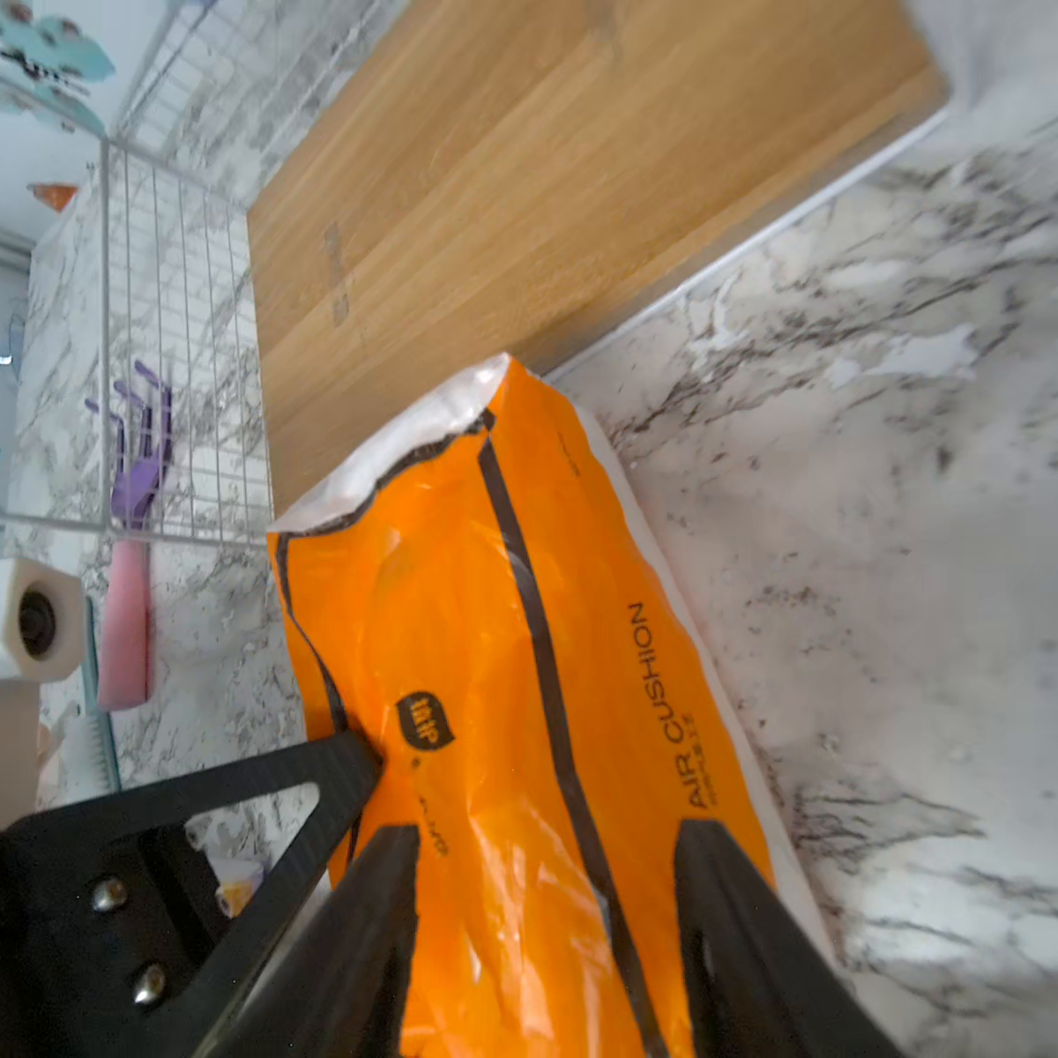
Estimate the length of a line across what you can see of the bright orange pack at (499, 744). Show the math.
Real span ≈ 8.7 cm
Opposite edges: (373, 796), (706, 660)
Apparent span = √((706 - 373)² + (796 - 660)²) = 360 px
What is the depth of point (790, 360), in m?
0.164
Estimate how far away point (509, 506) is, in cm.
13.2
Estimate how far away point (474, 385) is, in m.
0.148
